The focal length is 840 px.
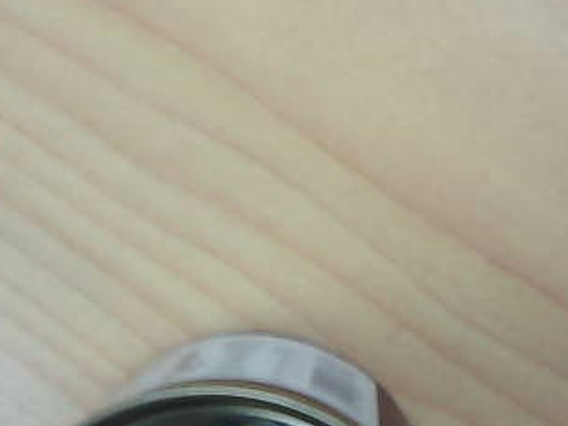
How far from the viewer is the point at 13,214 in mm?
131

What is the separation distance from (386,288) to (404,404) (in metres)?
0.018

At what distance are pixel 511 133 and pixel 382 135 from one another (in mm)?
19

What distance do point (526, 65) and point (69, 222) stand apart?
73 millimetres

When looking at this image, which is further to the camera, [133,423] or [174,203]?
[174,203]

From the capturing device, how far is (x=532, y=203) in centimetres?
12.5

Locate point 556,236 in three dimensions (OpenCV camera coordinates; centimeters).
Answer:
(4.1, 0.4, 12.6)

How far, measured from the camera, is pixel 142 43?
0.419 feet

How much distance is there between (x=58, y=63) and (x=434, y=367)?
7.4 cm

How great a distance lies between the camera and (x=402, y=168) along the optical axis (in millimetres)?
126

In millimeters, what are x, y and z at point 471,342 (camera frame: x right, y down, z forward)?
(29, 20, 127)

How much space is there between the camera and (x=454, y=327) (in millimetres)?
127

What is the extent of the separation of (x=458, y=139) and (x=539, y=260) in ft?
0.073

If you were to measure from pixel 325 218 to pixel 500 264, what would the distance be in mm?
28

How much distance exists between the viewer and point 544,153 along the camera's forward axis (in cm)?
12.5

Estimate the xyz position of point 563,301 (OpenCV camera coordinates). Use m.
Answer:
(0.042, 0.013, 0.126)

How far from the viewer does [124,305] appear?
13.0 centimetres

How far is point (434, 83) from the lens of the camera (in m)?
0.125

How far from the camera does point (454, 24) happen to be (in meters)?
0.125

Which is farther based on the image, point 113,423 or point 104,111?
point 104,111

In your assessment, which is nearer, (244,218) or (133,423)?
(133,423)
